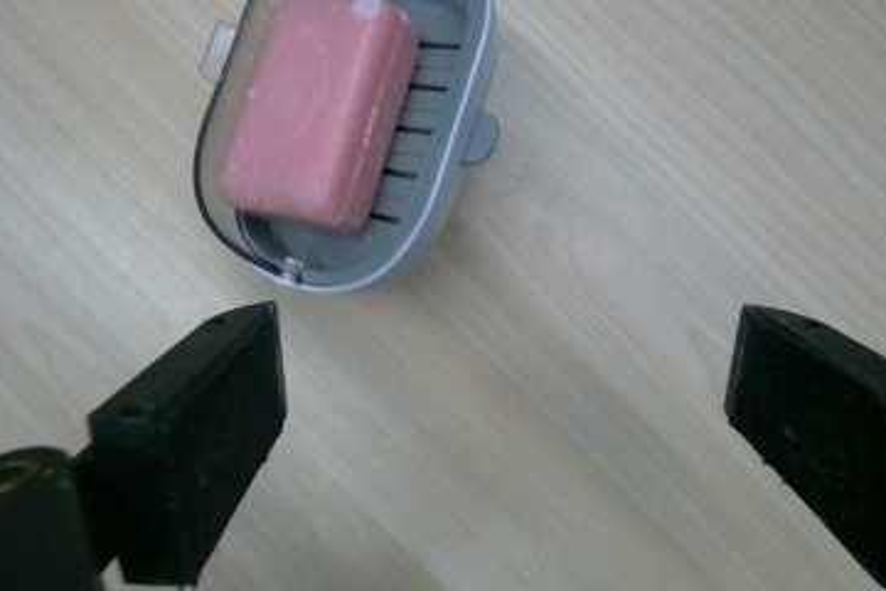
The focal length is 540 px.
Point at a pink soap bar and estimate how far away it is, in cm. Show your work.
Position in the image: (308, 141)
Edge pixels: (248, 85), (392, 129)
Apparent size = √((392 - 248)² + (129 - 85)²) = 151 px
Physical size ≈ 4.9 cm
Distance = focal length · physical size / apparent size = 540 · 4.9 / 151 = 17.5 cm
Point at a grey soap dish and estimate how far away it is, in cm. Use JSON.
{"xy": [321, 262], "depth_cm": 18.7}
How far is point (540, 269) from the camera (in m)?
0.23
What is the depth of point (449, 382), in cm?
22.6
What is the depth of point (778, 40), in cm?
24.2
